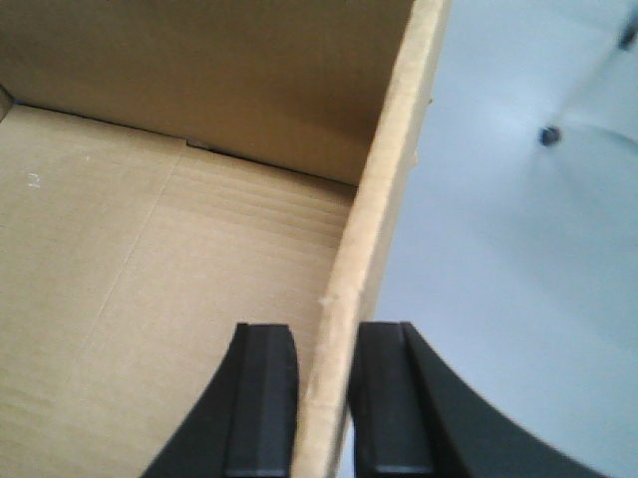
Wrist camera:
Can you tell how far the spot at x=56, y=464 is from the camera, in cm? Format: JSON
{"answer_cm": 26.0}
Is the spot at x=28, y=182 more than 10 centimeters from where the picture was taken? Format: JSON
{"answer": true}
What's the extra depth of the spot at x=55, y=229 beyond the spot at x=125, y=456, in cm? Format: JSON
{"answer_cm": 5.9}
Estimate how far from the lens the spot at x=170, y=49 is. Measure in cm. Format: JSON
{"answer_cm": 25.2}
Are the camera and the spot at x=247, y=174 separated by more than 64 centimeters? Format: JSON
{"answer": false}
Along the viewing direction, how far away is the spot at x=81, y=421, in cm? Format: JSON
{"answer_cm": 26.9}
